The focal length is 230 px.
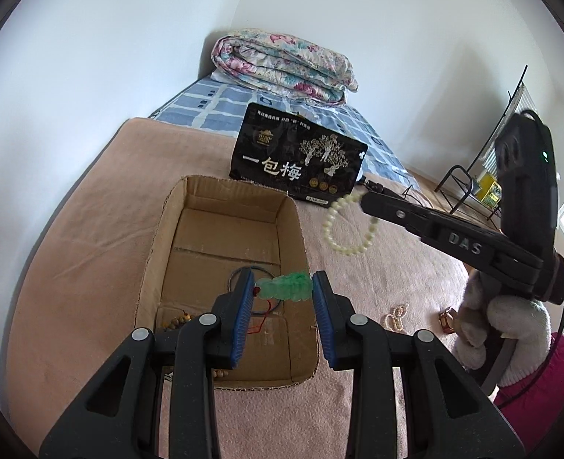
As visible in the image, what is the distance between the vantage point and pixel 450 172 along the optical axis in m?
1.635

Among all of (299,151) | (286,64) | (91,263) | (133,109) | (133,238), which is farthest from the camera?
(286,64)

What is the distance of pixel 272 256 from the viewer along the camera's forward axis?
0.325 meters

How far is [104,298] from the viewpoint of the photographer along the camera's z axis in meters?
0.200

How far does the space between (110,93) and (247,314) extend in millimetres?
495

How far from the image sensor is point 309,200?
43.5 cm

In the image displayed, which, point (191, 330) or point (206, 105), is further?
point (206, 105)

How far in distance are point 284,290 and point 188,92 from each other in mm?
906

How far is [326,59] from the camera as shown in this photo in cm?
82.9

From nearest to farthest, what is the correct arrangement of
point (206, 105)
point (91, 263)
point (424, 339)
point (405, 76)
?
point (424, 339)
point (91, 263)
point (206, 105)
point (405, 76)

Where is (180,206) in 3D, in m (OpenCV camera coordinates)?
(-0.149, -0.033, 0.309)

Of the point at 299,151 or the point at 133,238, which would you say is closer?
the point at 133,238

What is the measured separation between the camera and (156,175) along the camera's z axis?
35.5cm

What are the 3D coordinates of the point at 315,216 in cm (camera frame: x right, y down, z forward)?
(6.3, -2.4, 42.8)

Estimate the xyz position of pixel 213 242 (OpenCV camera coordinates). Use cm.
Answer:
(-9.5, 1.9, 30.7)

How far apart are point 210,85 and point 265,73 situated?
266 millimetres

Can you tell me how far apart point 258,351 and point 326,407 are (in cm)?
11.1

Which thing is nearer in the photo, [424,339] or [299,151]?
[424,339]

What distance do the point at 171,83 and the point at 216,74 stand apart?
358mm

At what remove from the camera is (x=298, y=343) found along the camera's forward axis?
0.230 meters

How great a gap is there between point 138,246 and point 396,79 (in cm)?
185.6

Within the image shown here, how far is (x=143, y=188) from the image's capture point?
0.326m

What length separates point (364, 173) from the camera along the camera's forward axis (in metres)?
0.626
